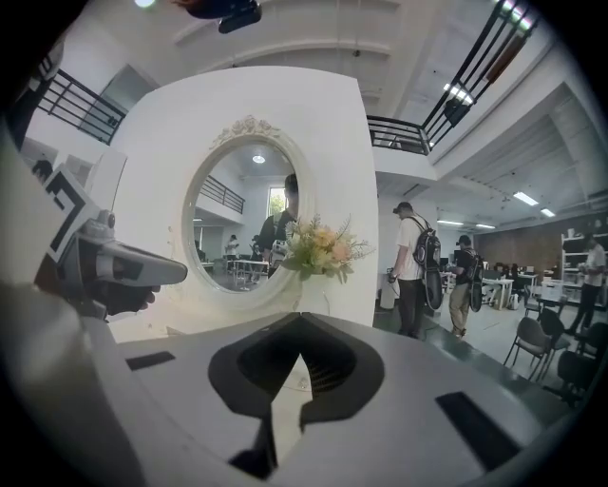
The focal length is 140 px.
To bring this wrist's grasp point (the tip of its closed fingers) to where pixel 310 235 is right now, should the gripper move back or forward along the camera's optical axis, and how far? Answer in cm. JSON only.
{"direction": "forward", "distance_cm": 17.9}

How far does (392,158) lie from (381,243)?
6.129 ft

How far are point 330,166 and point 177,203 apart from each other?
1.991 feet

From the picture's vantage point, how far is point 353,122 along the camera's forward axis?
0.46m

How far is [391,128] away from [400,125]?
269 mm

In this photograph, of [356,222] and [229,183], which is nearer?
[356,222]

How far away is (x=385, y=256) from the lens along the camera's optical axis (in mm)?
3054

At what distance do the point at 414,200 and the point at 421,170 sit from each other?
147.6cm

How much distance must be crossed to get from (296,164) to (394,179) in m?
2.42

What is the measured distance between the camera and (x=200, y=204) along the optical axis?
0.50m

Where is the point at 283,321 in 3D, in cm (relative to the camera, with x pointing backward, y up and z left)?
(-9.3, -5.6, 1.4)

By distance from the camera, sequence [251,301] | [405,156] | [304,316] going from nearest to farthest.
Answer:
[304,316] → [251,301] → [405,156]

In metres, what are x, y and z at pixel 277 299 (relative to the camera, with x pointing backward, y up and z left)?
(-0.396, -0.168, 0.075)

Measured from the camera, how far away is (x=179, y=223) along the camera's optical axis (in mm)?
453

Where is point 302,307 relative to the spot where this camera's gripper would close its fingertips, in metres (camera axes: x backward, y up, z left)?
(-0.197, -0.096, -0.004)

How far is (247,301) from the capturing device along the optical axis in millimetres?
393

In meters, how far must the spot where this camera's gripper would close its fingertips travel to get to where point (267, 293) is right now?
0.31

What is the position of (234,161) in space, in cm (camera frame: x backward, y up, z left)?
(-49.4, 31.9, 27.7)

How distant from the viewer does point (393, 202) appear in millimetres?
3085

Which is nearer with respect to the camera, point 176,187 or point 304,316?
point 304,316

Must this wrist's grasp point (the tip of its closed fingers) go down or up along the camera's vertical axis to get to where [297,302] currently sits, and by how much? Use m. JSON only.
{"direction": "down", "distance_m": 0.116}

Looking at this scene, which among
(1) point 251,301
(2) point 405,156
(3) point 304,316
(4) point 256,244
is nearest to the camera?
(3) point 304,316

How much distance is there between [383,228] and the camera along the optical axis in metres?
3.10

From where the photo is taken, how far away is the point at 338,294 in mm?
418

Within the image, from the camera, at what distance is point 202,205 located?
1.641 ft

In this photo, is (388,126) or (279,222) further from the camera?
(388,126)

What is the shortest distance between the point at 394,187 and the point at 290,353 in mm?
3429
